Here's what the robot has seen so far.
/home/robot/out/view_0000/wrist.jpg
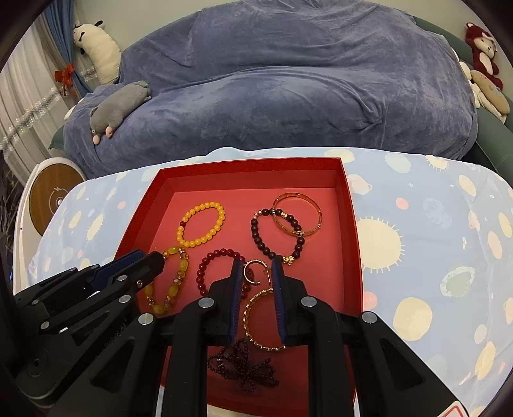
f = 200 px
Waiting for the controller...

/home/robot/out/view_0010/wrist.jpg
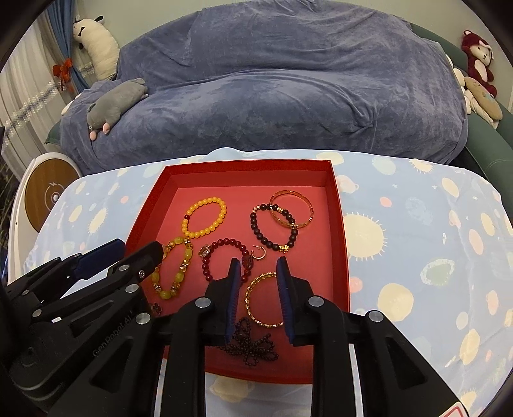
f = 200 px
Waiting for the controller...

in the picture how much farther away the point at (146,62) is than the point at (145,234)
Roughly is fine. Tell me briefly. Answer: Just about 0.66m.
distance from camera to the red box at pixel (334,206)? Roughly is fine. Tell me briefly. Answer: About 0.21m from the camera.
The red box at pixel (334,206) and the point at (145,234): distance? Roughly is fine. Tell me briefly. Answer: approx 0.24m
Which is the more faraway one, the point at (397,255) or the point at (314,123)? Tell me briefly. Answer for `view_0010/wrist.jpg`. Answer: The more distant is the point at (314,123).
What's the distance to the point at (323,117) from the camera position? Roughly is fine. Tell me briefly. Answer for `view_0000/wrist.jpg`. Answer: Roughly 0.60m from the viewpoint.
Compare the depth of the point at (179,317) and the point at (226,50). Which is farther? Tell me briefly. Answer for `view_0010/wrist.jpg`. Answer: I'd go with the point at (226,50).
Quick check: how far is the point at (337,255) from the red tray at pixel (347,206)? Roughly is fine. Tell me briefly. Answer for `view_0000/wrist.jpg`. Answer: Close to 0.05m.
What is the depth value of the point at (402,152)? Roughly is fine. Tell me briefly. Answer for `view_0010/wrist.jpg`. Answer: Around 0.66m.
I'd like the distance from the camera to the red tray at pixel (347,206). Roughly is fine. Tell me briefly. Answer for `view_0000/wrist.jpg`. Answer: About 0.17m.
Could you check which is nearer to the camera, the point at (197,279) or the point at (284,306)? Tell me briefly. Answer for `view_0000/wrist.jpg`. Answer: That's the point at (284,306).
